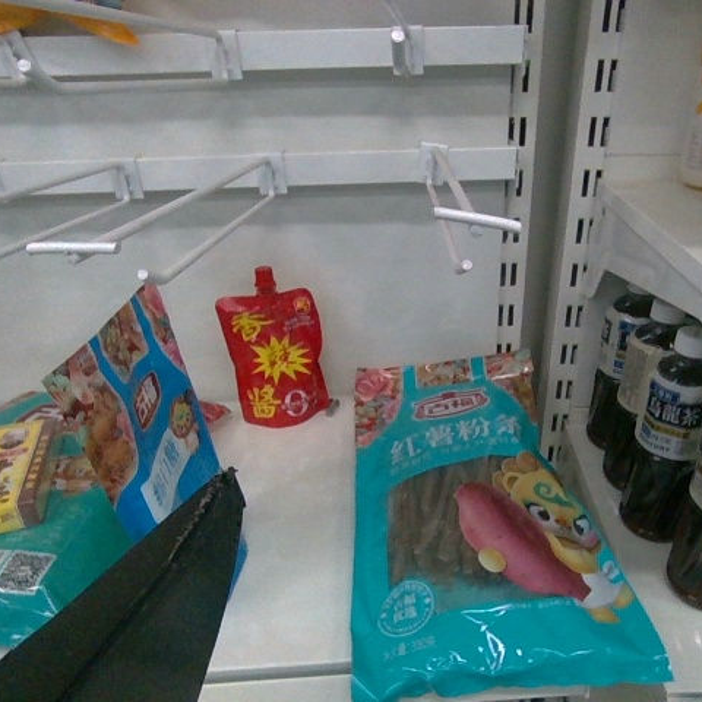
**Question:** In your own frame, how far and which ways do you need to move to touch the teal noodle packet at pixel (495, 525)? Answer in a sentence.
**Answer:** It needs 45mm to the right, 264mm down and 246mm forward.

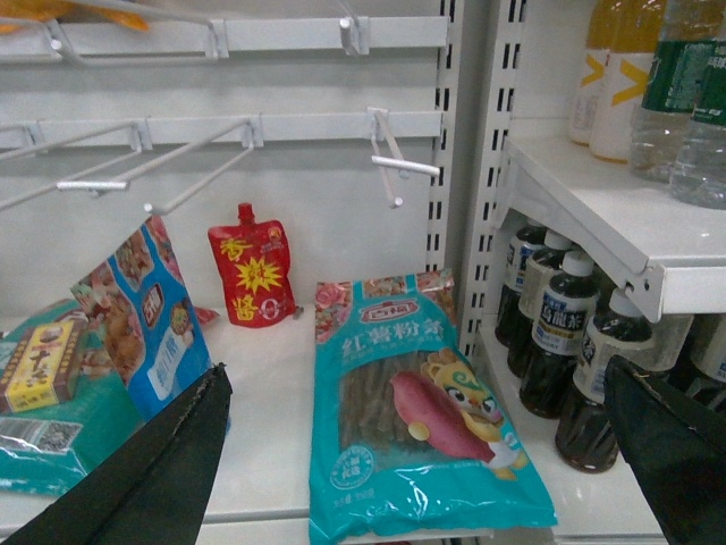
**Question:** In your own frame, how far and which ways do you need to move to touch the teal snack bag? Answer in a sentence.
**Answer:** It needs 37mm to the right, 261mm down and 228mm forward.

